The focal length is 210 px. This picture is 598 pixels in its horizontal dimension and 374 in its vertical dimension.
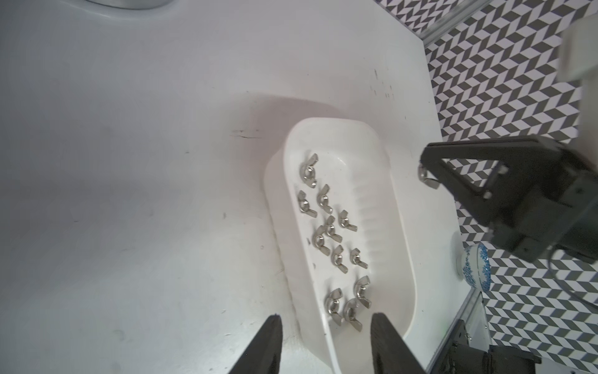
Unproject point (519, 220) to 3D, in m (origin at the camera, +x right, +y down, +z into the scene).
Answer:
(0.146, 0.016, 0.147)

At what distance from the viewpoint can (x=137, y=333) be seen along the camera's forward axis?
0.14 m

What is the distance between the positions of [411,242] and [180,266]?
0.38 metres

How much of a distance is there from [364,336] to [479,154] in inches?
8.56

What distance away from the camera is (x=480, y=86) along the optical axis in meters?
0.55

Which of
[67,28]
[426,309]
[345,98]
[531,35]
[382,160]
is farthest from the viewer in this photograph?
[531,35]

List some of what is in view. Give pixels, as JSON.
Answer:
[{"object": "single wing nut", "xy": [428, 179]}]

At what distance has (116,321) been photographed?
13.9 cm

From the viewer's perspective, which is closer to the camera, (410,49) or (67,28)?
(67,28)

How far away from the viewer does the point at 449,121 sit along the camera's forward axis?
0.61m

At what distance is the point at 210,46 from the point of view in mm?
200

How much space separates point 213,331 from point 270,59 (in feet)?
0.87

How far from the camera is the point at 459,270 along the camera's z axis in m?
0.53

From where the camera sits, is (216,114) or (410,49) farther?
(410,49)

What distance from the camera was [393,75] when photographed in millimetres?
438

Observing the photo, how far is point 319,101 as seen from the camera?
11.22 inches

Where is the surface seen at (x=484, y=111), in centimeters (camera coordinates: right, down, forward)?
(45.7, -21.1, 55.4)

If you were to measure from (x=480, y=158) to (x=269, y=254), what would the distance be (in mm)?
204
